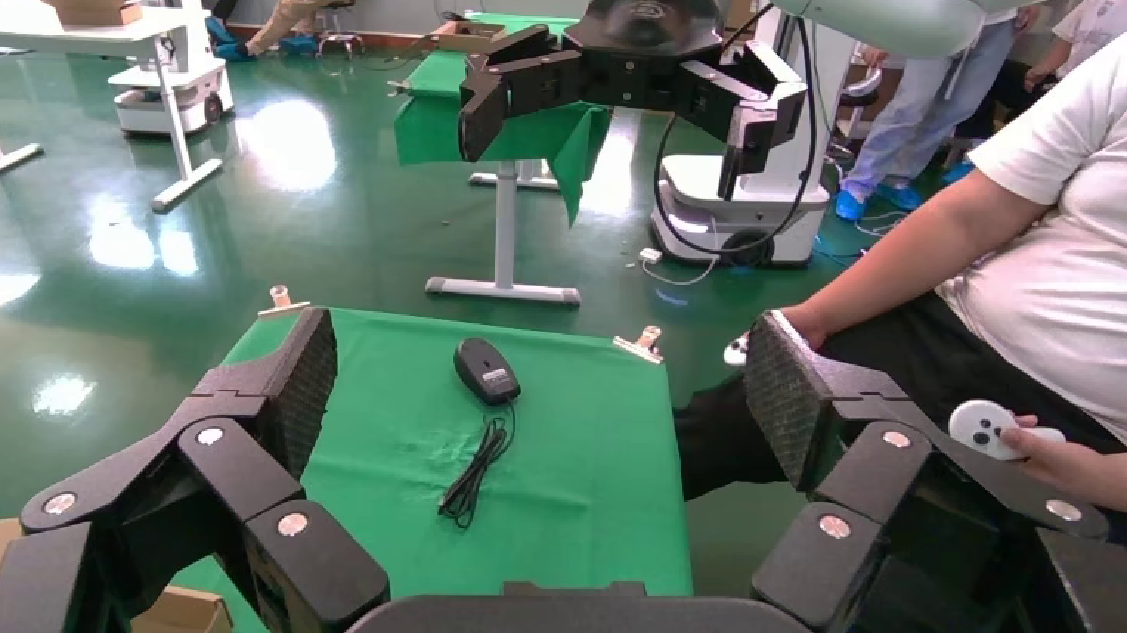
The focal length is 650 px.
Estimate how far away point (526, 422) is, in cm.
78.8
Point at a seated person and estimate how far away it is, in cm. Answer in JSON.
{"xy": [1042, 275], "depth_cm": 59.1}
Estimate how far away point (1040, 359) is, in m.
0.586
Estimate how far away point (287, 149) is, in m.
3.027
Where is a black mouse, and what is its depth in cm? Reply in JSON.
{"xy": [488, 369], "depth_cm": 83.1}
